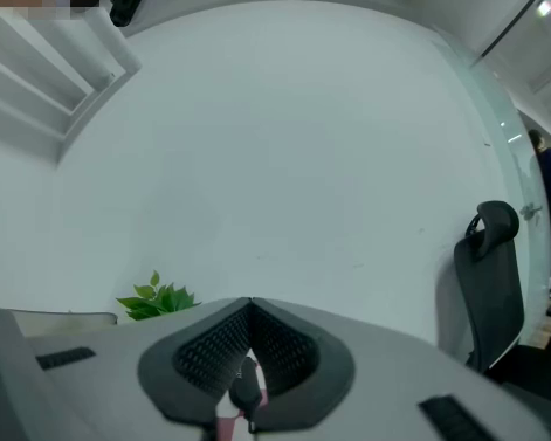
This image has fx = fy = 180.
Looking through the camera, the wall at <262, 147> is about 21in away.
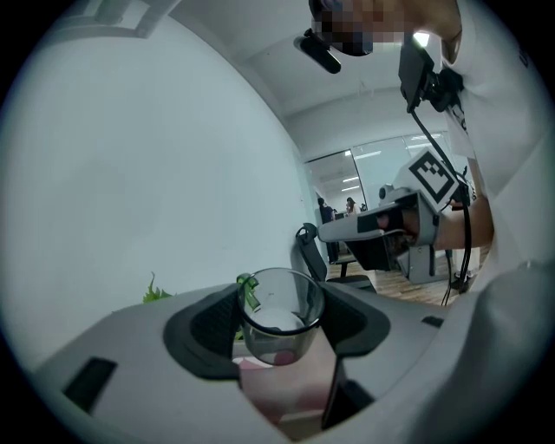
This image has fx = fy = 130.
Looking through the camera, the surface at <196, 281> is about 13in away.
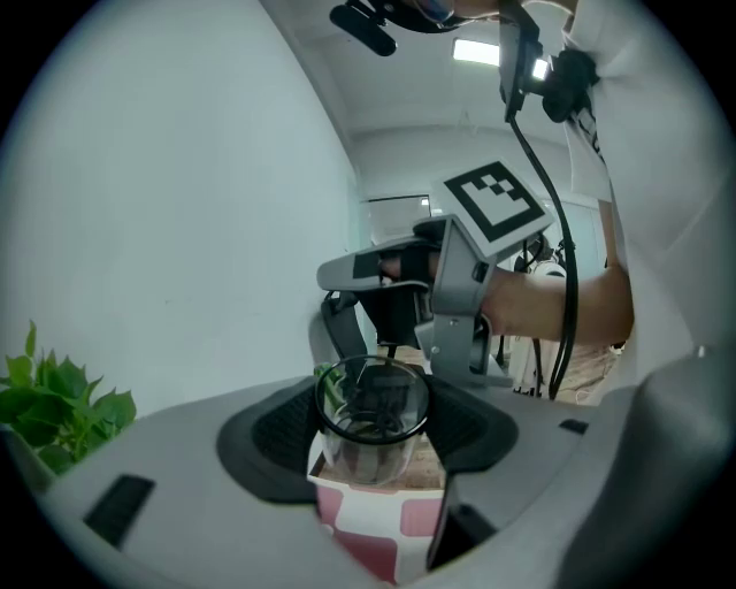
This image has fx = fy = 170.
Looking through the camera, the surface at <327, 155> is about 50in away.
